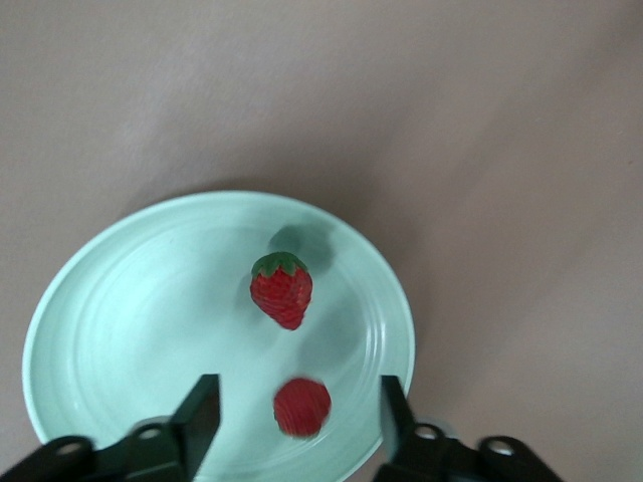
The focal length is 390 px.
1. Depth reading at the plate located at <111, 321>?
~201 millimeters.
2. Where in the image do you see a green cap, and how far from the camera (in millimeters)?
<280, 263>, 188 millimeters
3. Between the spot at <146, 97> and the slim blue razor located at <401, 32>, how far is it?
No slim blue razor visible.
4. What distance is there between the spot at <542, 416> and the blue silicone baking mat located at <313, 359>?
No blue silicone baking mat in this image.
